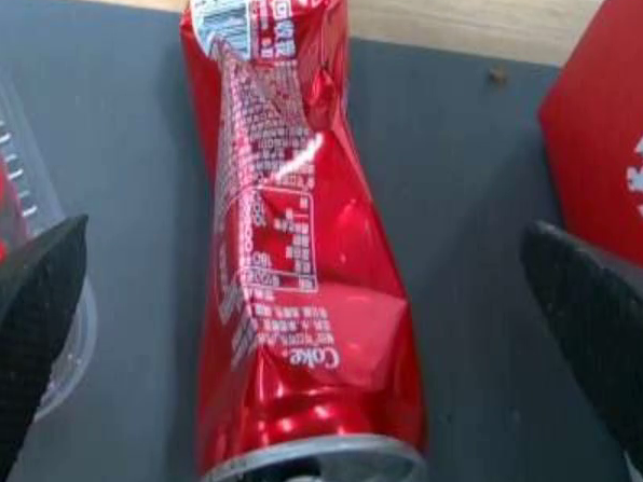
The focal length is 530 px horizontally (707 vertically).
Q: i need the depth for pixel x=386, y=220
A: 19.9 cm.
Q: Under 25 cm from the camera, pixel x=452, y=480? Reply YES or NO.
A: YES.
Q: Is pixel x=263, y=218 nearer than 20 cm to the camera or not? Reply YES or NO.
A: YES.
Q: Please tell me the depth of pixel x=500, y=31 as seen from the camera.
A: 26.2 cm.
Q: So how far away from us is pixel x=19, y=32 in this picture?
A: 20.2 cm.
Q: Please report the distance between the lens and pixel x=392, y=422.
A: 11.0 cm.
